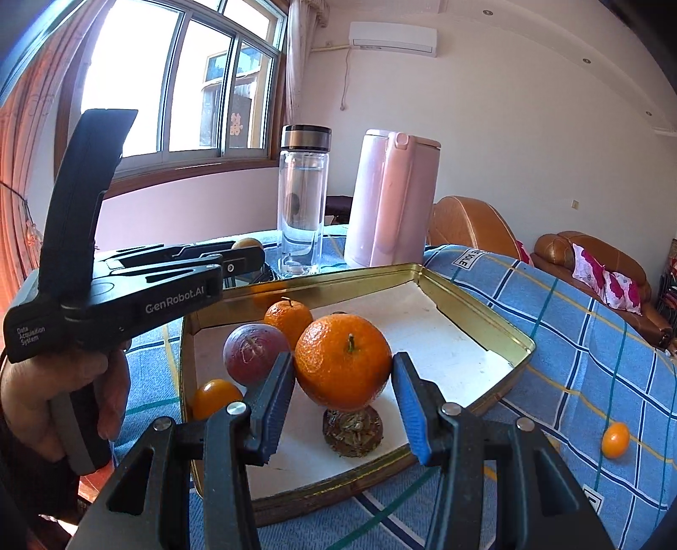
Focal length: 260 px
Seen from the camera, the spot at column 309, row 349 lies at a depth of 4 in.
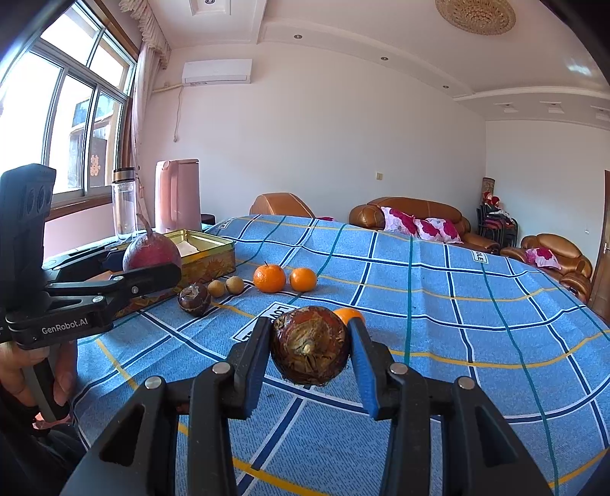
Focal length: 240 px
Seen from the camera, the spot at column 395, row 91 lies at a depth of 97 in.
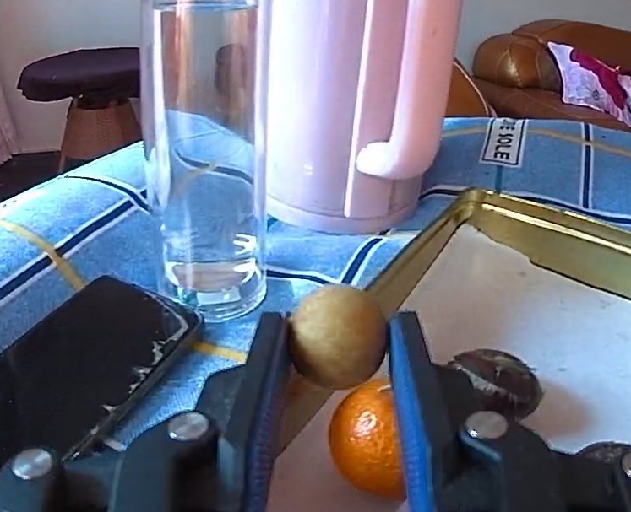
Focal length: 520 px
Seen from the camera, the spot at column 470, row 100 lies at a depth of 47 in.
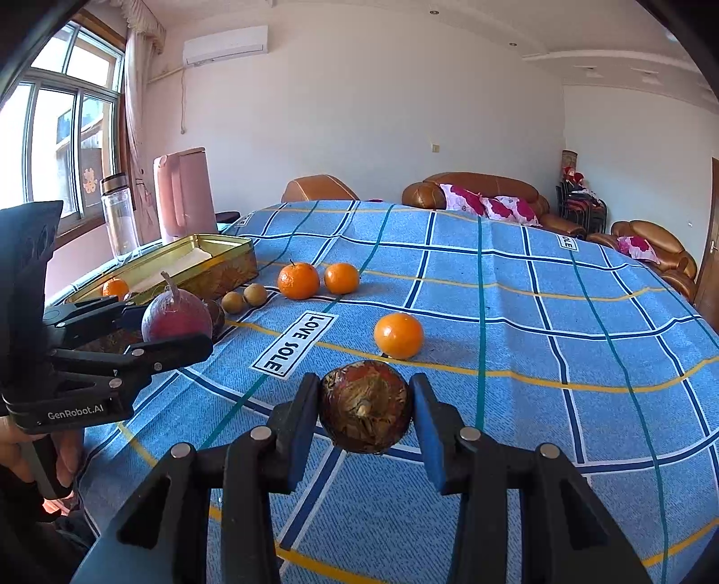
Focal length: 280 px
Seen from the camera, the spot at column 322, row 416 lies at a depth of 4 in.
